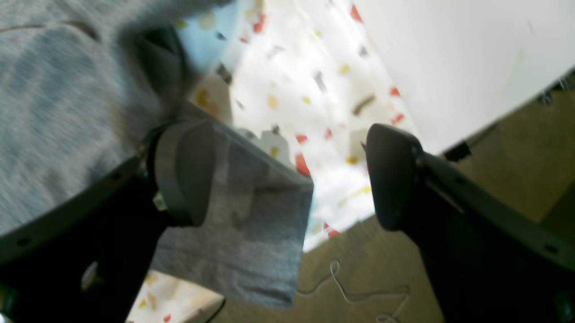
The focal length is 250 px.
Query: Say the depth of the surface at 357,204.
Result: Close to 19.3 cm.
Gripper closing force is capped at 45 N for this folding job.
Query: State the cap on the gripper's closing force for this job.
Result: 45 N
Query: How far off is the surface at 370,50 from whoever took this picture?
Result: It's roughly 16.7 cm from the lens.
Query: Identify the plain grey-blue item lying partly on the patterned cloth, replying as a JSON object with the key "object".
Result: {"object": "piece of fabric"}
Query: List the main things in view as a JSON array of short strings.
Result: ["dark gripper fingers", "grey-blue fabric", "white cloth with small coloured shapes", "plain white surface", "brown surface", "thin string or cord"]
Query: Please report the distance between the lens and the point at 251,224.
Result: The point at 251,224 sits about 19.5 cm away.
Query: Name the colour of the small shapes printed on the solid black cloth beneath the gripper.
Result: The printed cloth is white, not black; its shapes include red, yellow and grey.
